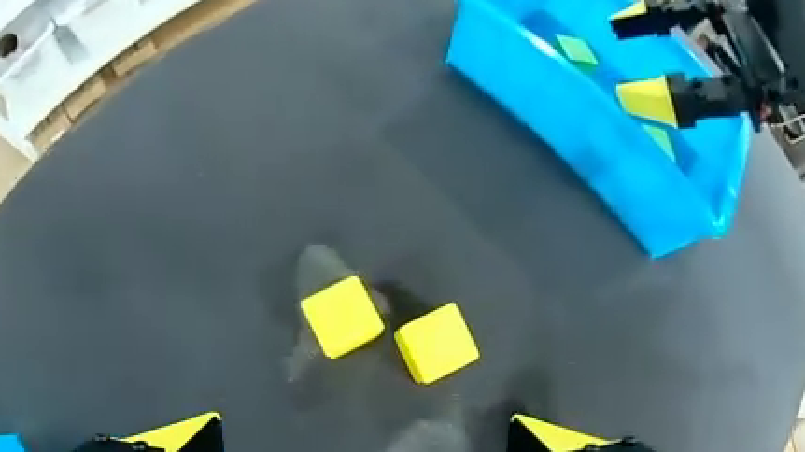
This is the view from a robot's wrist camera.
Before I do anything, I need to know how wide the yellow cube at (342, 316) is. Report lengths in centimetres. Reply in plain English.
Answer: The true width of the yellow cube at (342, 316) is 3.1 centimetres.
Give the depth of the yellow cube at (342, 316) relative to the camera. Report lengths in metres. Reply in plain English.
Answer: Relative to the camera, the yellow cube at (342, 316) sits at a depth of 0.184 metres.
